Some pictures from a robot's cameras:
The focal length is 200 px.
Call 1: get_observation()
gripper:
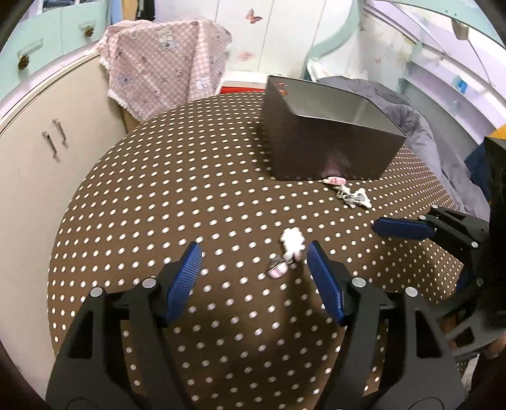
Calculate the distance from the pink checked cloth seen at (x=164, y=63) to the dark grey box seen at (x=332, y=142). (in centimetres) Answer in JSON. {"value_cm": 85.0}
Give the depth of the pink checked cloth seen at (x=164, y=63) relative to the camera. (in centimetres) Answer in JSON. {"value_cm": 63.9}
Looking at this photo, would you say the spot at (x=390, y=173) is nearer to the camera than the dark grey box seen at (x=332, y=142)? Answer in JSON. {"value": false}
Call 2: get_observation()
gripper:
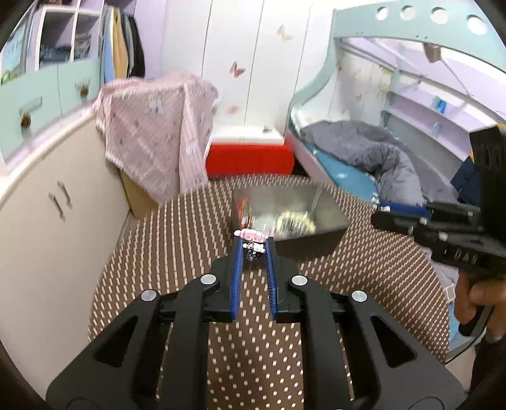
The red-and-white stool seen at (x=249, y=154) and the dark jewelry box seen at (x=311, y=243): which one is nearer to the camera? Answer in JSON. {"value": "dark jewelry box"}
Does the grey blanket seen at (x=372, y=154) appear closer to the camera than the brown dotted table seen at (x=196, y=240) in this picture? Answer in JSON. {"value": false}
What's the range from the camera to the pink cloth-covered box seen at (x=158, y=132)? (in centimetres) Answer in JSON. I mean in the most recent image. {"value_cm": 81.4}
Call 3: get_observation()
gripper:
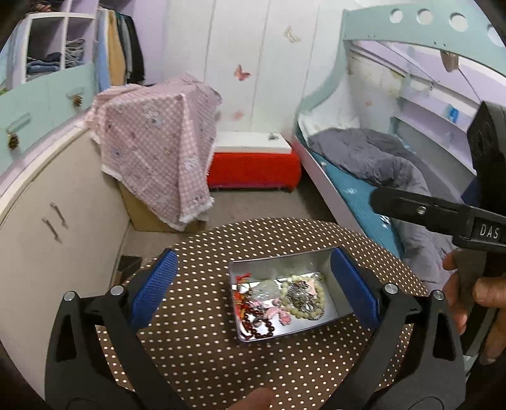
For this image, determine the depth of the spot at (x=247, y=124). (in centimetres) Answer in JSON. {"value_cm": 151.5}
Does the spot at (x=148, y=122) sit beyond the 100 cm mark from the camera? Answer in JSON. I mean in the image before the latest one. {"value": false}
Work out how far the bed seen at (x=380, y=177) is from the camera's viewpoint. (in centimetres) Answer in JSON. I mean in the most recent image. {"value_cm": 98.2}
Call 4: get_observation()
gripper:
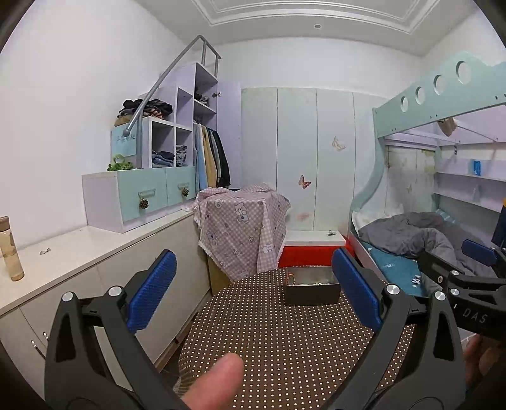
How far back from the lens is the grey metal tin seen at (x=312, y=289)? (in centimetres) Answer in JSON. {"value_cm": 40.9}
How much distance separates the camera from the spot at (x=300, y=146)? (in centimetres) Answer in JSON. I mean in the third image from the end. {"value_cm": 141.4}
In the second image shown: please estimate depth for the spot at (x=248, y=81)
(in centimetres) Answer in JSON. {"value_cm": 138.1}
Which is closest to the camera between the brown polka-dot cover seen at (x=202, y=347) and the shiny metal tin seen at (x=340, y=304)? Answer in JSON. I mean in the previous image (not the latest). {"value": "brown polka-dot cover"}
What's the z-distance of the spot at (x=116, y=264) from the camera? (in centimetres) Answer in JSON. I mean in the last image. {"value_cm": 57.1}
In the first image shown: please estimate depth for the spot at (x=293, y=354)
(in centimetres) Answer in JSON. {"value_cm": 8.7}
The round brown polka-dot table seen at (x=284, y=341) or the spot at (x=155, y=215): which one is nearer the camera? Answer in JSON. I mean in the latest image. {"value": "round brown polka-dot table seen at (x=284, y=341)"}
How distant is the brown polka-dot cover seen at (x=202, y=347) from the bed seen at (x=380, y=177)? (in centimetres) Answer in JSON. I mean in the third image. {"value_cm": 117.9}
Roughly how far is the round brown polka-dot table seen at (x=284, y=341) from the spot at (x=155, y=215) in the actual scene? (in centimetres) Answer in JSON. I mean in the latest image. {"value_cm": 91.7}
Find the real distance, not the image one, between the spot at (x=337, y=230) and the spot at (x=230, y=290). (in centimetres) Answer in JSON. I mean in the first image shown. {"value_cm": 9.9}
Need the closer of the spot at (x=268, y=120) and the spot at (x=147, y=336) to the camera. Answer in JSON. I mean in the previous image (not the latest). {"value": "spot at (x=147, y=336)"}
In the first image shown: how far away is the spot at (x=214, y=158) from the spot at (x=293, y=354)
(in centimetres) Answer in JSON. {"value_cm": 17.4}
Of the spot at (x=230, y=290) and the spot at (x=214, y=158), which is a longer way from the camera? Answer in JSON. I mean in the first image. {"value": "spot at (x=214, y=158)"}
